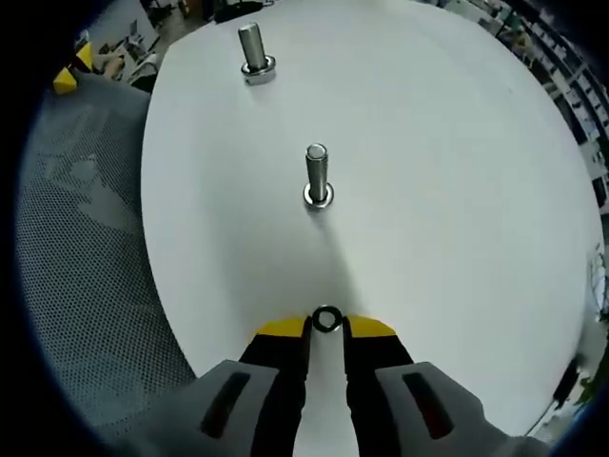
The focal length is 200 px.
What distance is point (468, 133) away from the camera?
15.6cm

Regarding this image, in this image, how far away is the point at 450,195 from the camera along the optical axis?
0.465 ft

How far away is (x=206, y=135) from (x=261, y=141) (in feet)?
0.193

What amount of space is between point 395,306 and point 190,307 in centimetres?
15.2

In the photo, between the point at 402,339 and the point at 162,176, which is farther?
the point at 162,176

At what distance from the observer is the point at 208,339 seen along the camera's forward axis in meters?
0.120

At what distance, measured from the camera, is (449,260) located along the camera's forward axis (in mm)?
132

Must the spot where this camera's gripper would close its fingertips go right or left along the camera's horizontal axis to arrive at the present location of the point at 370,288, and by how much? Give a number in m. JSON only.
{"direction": "right", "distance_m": 0.025}

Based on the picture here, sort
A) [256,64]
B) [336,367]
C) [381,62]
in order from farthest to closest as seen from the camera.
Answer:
[381,62] > [256,64] > [336,367]

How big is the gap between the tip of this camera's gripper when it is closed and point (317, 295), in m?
0.016

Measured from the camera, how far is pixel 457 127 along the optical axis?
157 millimetres

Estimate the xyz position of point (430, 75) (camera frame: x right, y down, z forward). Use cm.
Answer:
(14.7, -19.9, 17.3)

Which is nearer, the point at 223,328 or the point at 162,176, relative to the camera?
the point at 223,328

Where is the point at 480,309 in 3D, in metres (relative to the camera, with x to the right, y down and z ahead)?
(0.143, 0.071, 0.123)

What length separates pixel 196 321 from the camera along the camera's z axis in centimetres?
12.3

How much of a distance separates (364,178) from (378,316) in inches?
3.92

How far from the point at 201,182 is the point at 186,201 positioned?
20mm

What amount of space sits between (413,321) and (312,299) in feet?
0.250

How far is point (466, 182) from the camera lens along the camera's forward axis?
0.474 feet

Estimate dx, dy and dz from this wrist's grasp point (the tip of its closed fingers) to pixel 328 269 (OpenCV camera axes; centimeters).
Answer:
(-0.4, -2.8, 0.4)

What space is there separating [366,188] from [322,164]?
6.8cm

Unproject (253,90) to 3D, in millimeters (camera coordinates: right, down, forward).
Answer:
(-65, -141, 163)

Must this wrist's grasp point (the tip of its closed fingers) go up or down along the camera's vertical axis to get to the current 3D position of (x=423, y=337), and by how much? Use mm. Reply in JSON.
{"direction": "down", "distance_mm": 27}

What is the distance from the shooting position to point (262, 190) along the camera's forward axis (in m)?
0.142

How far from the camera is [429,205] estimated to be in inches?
5.52

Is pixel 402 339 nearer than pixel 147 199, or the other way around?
pixel 402 339

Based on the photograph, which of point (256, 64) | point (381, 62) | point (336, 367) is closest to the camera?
point (336, 367)
